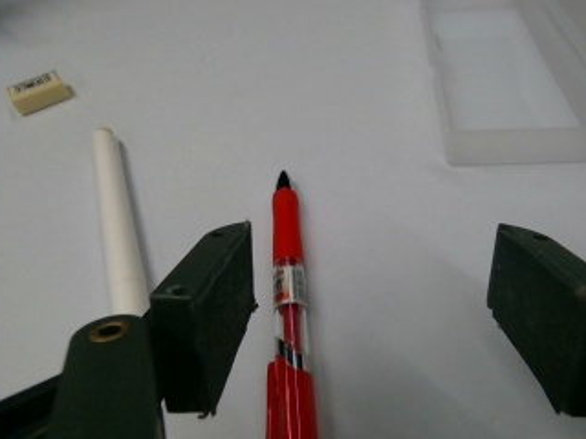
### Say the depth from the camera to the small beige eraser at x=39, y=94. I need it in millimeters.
That's 260 mm.

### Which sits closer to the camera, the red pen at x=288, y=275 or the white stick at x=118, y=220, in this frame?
Should be the red pen.

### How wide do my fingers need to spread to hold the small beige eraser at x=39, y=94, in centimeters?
Roughly 2.3 cm.

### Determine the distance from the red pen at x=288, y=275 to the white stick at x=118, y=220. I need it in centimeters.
Best guess: 8.6 cm.

